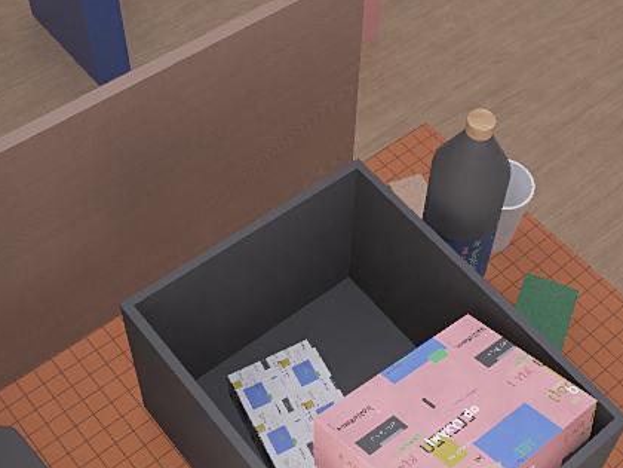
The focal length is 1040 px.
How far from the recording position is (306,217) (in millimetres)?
1138

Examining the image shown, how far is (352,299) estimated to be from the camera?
1.295 meters

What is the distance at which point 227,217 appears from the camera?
5.272ft

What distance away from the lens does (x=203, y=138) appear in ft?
4.696

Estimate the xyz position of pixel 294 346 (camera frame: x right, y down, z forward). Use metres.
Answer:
(-0.019, 0.128, 1.200)

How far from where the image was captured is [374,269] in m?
1.238

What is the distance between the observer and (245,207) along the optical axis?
1.620 metres

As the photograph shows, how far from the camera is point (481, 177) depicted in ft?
3.565

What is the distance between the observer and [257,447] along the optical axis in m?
1.176

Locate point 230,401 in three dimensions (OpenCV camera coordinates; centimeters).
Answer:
(-9.1, 19.0, 121.4)

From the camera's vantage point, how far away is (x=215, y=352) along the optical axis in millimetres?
1216

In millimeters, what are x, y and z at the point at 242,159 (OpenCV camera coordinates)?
(-100, -108, 1527)

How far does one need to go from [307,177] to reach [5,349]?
0.521m
